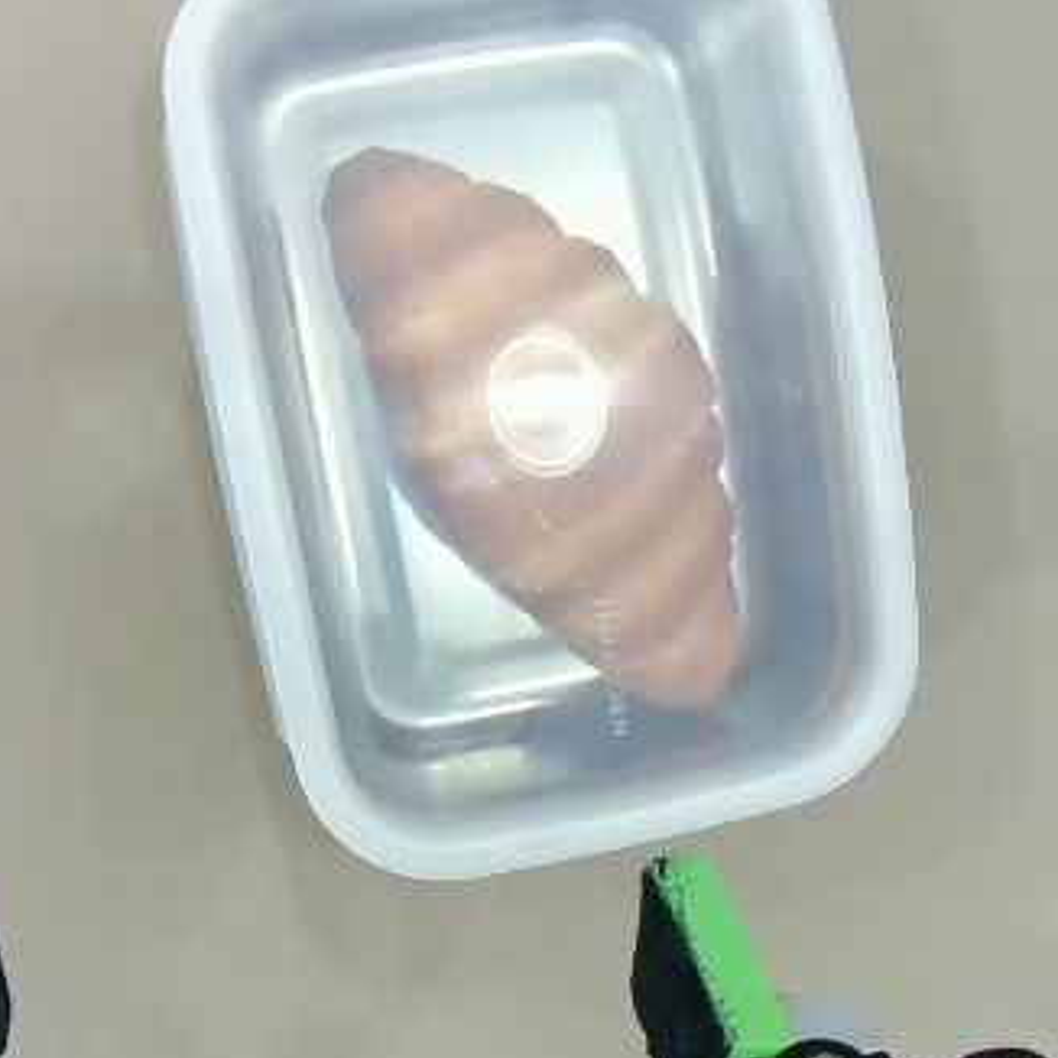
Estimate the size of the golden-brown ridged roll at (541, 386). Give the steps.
Actual size ≈ 14.1 cm
Endpoints: (436, 163), (693, 706)
Apparent size = √((693 - 436)² + (706 - 163)²) = 601 px
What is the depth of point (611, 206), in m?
0.275
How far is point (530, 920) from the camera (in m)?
0.311
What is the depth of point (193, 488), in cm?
28.4
